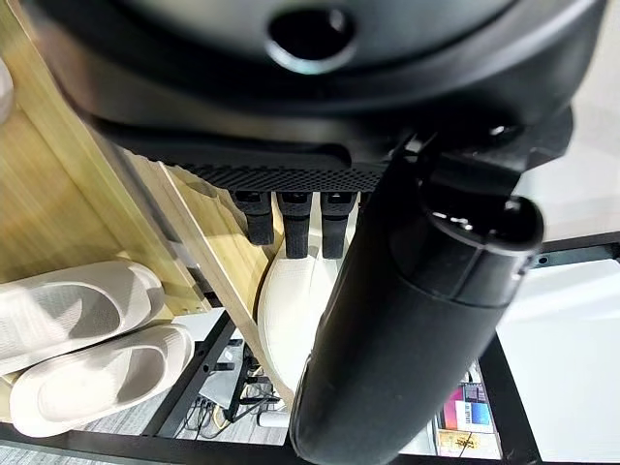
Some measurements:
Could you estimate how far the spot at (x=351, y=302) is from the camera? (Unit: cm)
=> 6.8
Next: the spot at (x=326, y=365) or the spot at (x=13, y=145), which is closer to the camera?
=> spot at (x=326, y=365)
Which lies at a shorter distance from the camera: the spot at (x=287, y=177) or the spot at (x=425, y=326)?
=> spot at (x=425, y=326)
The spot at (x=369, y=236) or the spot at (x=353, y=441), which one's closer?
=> spot at (x=369, y=236)
